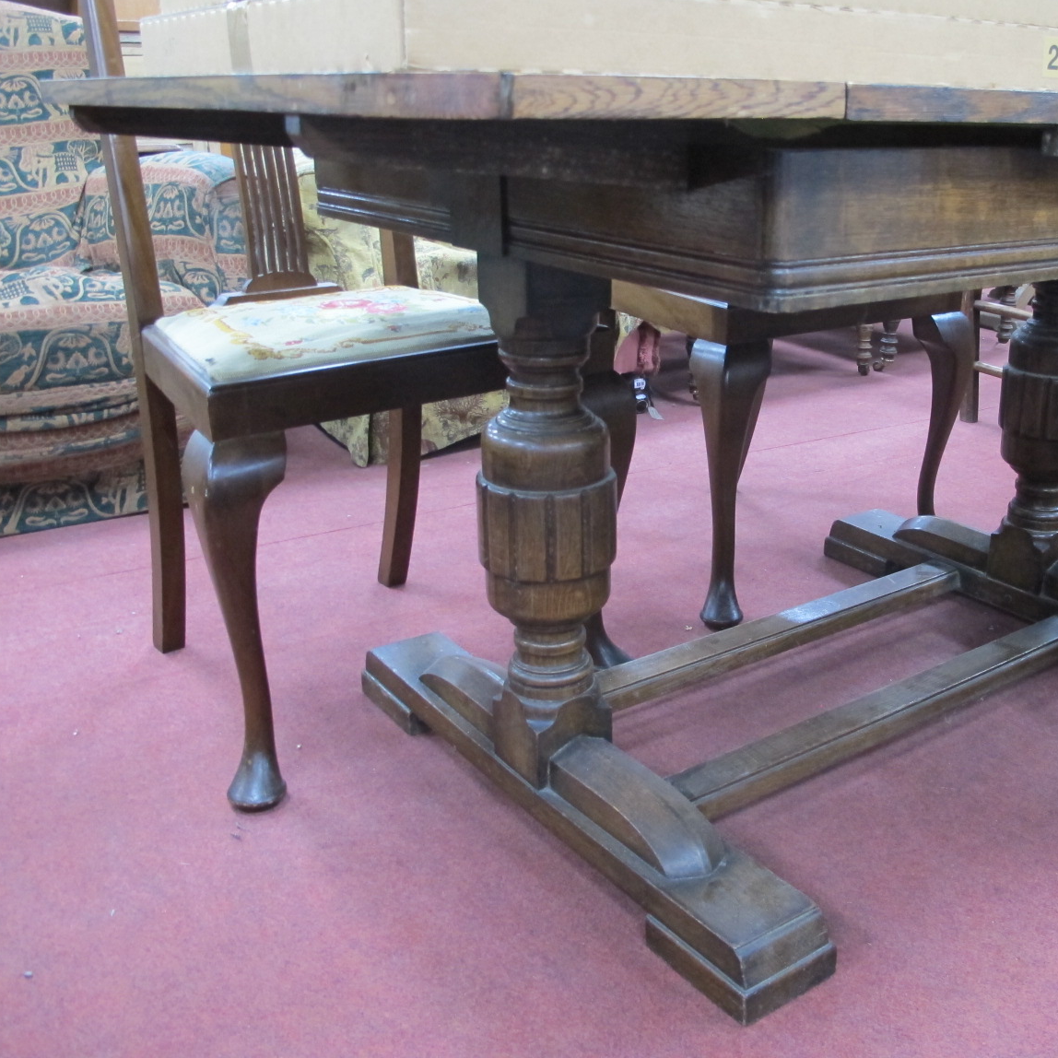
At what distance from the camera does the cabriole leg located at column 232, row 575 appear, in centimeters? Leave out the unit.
176.7
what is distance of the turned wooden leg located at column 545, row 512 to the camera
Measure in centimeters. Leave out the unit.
161.6
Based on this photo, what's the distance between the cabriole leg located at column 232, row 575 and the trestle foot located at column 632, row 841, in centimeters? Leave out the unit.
53.3
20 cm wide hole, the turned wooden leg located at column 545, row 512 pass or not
yes
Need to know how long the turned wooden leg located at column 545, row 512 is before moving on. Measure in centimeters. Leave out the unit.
52.4
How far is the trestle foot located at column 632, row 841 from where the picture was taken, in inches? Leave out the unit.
64.6
